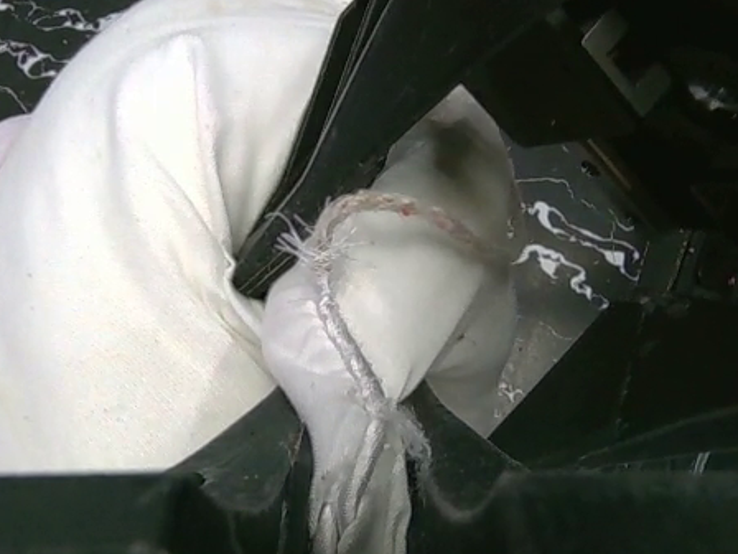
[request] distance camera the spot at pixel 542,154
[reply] 0.588 meters or so.
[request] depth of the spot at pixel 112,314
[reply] It's 0.145 meters away.
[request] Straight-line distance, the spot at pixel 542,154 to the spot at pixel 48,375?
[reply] It's about 0.514 meters.
